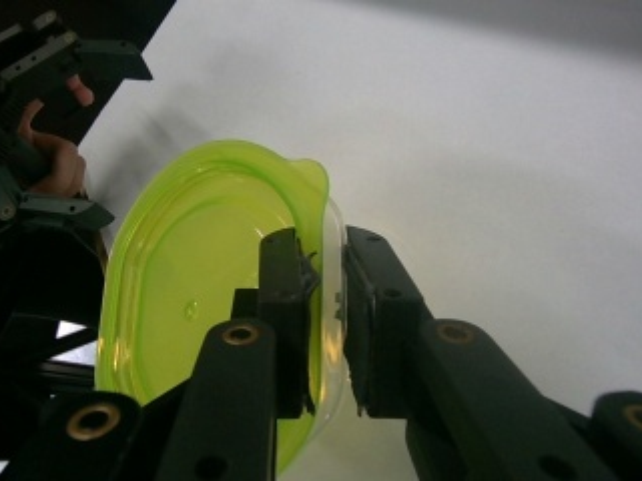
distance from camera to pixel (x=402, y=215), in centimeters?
17.1cm.
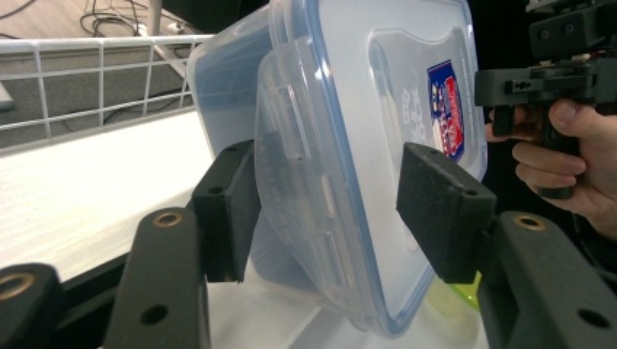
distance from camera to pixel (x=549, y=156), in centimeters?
24.0cm.
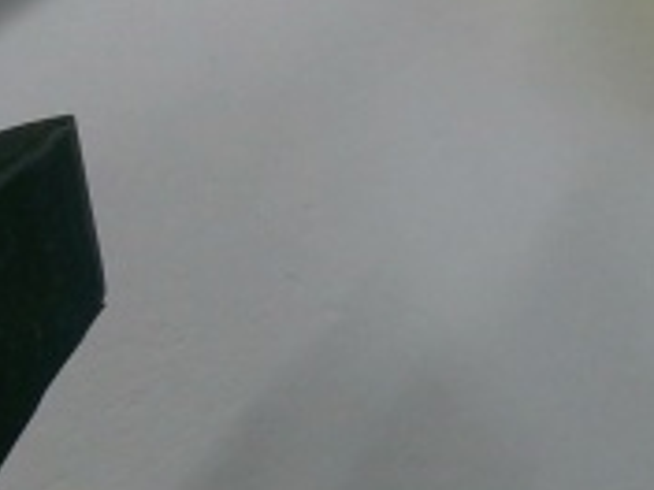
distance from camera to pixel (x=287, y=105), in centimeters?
17.0cm.
